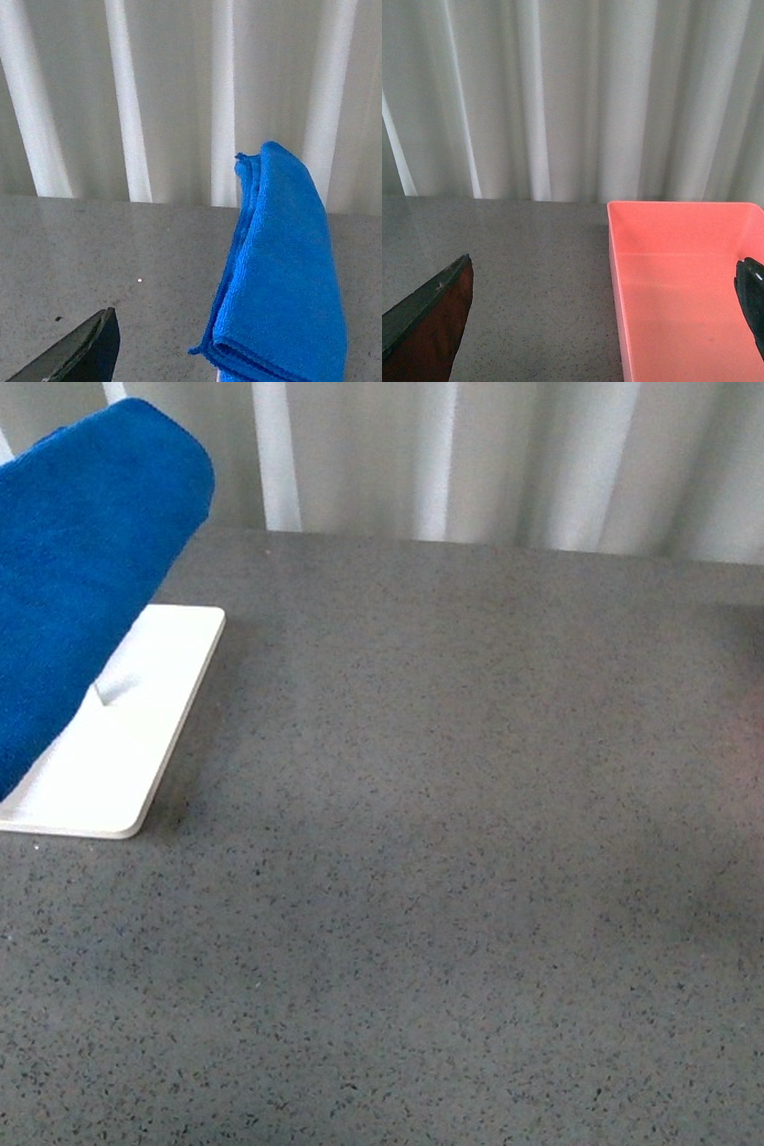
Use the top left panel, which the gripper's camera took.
The towel @ [280, 294] lies ahead of the gripper tips, along the gripper axis, by 18 cm.
